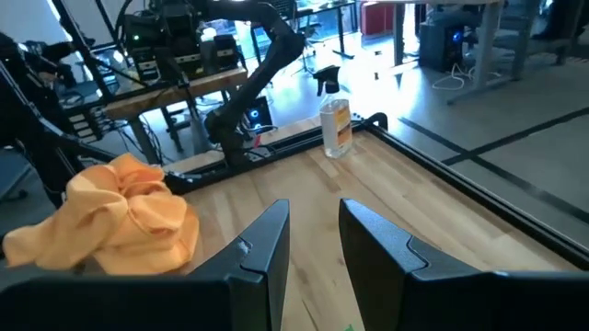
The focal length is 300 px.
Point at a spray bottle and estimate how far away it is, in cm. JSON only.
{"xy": [334, 110], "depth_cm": 69.1}
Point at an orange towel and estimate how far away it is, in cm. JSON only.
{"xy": [121, 223], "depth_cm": 45.8}
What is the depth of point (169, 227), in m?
0.484
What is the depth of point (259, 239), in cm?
7.2
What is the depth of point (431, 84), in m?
3.216
